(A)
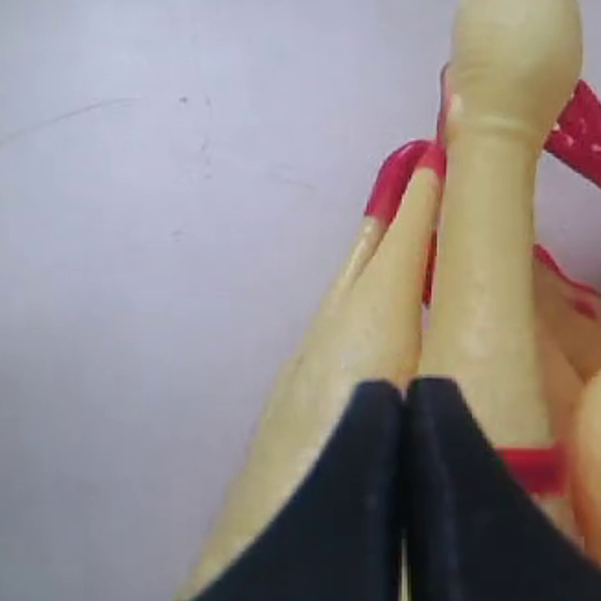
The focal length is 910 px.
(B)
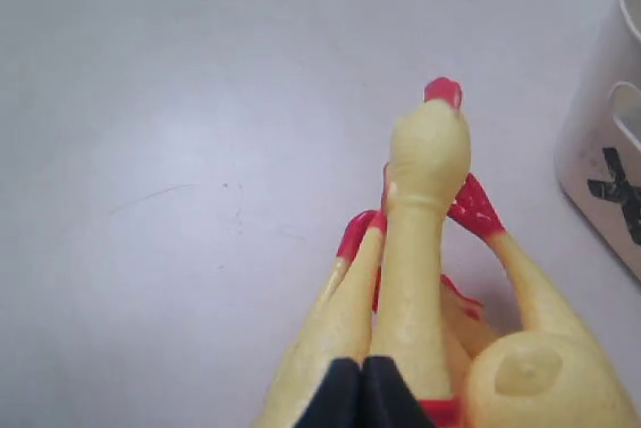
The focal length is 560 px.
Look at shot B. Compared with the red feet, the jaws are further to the left in the image.
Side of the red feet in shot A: right.
